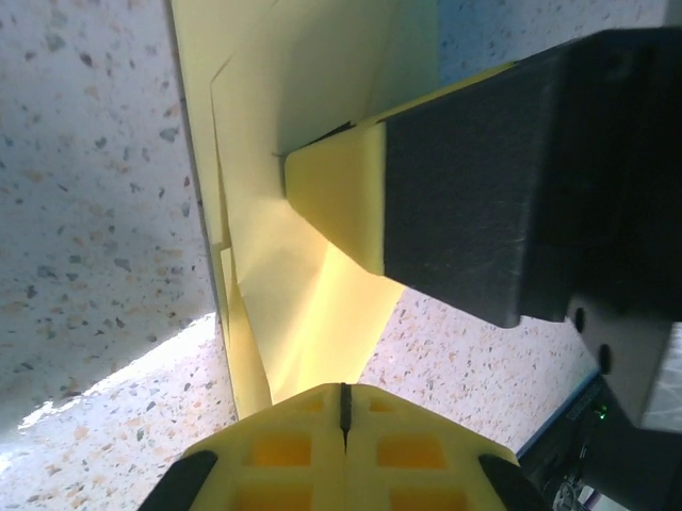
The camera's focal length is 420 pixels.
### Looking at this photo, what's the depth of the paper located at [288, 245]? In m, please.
Around 0.125 meters.

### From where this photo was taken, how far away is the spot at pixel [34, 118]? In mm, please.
Around 82 millimeters.

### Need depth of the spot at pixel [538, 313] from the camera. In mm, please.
Around 95 millimeters.

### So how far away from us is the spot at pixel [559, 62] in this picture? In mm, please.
Around 73 millimeters.

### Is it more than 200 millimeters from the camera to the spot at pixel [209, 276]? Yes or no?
No.

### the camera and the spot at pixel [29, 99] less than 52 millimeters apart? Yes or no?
No.

